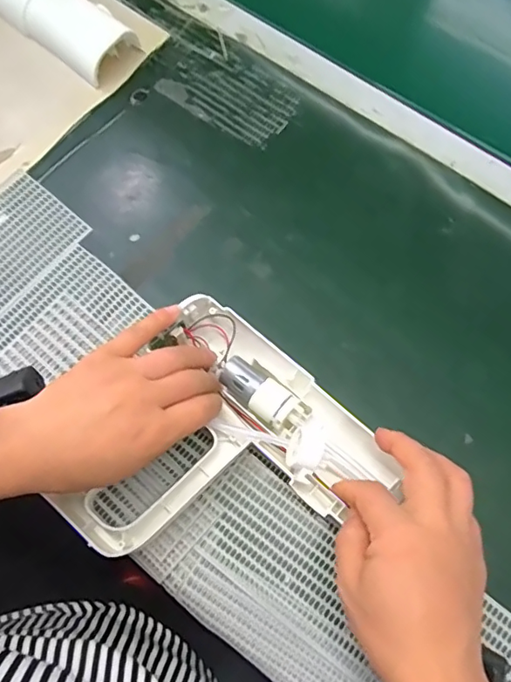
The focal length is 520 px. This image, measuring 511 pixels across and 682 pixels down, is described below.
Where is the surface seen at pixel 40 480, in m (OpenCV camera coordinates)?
(-0.121, 0.079, 0.294)

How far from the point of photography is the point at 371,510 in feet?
1.005

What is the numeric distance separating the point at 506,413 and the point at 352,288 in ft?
0.503

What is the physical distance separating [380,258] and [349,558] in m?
0.243

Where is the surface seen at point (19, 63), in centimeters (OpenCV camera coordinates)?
(-22.8, -26.8, 50.2)

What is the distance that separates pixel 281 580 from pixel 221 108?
0.409 meters

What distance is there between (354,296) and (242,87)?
9.22 inches

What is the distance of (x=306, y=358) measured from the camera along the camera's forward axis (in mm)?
423

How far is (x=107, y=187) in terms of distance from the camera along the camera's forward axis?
46.0cm

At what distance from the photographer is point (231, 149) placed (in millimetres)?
475

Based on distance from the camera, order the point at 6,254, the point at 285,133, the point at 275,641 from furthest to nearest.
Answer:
the point at 285,133, the point at 6,254, the point at 275,641

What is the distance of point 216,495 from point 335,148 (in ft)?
1.031

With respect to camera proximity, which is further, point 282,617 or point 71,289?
point 71,289

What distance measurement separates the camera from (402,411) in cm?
40.6

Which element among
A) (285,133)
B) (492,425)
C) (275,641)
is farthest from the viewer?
(285,133)

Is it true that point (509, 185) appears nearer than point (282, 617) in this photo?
No

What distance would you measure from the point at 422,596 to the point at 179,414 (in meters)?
0.168

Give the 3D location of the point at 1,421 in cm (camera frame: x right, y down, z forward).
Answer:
(-14.5, 4.6, 29.7)

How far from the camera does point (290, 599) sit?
35.3 cm

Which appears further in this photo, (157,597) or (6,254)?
(157,597)

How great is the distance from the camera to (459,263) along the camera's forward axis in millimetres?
436

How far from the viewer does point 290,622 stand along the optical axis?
34.7 cm

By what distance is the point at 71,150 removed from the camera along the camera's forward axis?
47.6 cm
